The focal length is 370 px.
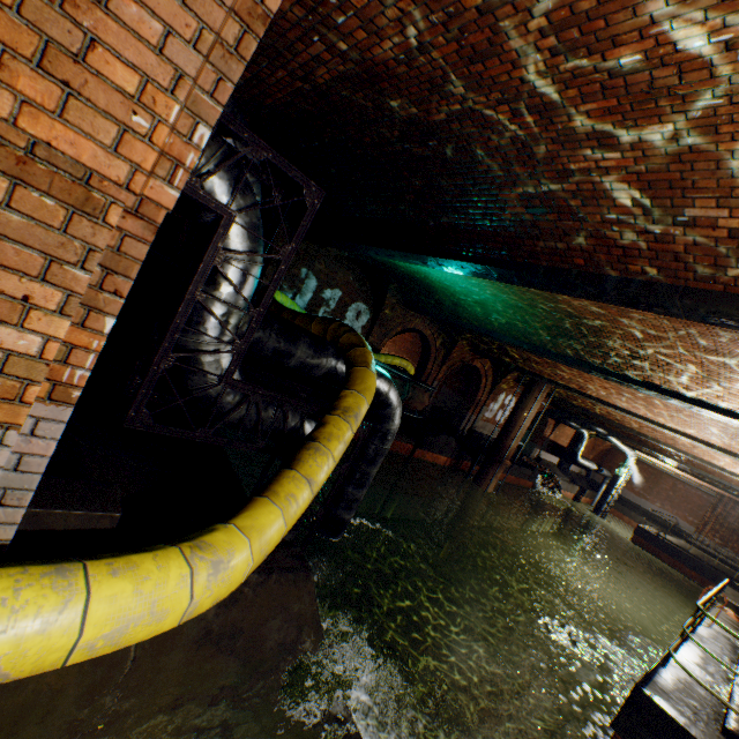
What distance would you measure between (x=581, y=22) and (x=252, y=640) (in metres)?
4.69

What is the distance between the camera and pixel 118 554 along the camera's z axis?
183 cm

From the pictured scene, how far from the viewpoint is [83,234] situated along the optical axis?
4.37 ft

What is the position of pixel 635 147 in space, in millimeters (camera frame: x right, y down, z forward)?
(2120, -1771, 2943)

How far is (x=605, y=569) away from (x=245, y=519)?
3633 centimetres

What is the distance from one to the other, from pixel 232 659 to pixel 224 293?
9.35 ft

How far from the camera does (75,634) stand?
1.49 meters

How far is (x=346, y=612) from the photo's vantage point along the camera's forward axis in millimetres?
11320

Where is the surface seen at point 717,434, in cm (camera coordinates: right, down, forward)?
(954, 179, 1012)

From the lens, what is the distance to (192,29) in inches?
47.2

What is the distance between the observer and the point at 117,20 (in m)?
1.13

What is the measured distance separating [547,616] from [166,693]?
21.4m

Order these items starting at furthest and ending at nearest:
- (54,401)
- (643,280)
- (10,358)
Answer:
(643,280) → (54,401) → (10,358)

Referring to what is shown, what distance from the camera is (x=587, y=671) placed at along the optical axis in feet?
47.8

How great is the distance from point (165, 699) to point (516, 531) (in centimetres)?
2755

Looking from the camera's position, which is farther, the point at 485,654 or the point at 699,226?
the point at 485,654

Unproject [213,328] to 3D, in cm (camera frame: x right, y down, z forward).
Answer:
(-145, -38, 343)

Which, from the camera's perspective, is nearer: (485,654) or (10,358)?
(10,358)

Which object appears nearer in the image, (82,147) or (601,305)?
(82,147)

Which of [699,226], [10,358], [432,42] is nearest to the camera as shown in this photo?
[10,358]

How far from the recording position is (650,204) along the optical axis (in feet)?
10.9

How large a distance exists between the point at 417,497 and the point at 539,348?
10.5 metres

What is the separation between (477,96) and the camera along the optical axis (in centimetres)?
328
